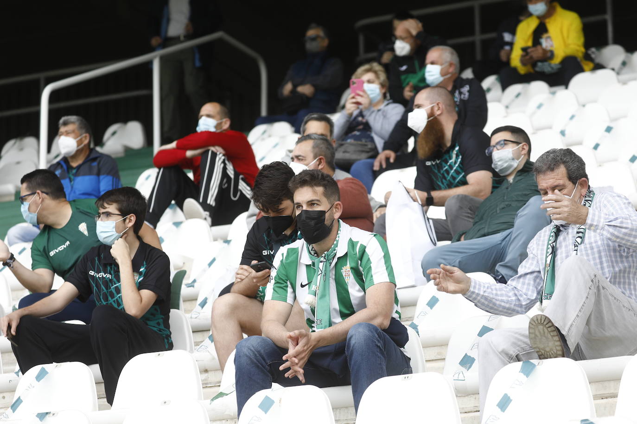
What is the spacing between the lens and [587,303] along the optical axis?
510 centimetres

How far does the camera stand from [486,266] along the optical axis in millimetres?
7355

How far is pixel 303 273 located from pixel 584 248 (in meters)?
0.92

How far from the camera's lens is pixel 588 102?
1211 cm

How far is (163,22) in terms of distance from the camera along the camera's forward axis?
1532 cm

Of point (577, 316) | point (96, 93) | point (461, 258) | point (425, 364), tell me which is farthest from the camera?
point (96, 93)

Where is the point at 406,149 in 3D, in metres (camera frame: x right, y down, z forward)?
(0.57, -0.40, 11.57)

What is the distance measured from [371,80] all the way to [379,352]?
6.61 m

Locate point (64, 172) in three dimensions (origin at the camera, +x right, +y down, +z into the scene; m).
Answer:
(-1.46, -0.23, 10.34)

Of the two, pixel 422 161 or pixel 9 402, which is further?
pixel 422 161

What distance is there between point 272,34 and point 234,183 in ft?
39.1

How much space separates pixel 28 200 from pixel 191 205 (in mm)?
1750

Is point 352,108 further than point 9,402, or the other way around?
point 352,108

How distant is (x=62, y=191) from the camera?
8.33 meters

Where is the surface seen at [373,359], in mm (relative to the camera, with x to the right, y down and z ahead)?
(154, 414, 5023)

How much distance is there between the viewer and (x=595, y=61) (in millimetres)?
13922

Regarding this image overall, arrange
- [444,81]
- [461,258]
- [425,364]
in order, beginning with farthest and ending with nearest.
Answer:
[444,81]
[461,258]
[425,364]

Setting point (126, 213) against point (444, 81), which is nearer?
point (126, 213)

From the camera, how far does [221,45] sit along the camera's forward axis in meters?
20.7

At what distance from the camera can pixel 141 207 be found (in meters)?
7.43

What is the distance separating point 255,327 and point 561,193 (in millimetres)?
1378

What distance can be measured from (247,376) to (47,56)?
16.8 m

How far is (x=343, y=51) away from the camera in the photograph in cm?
2250
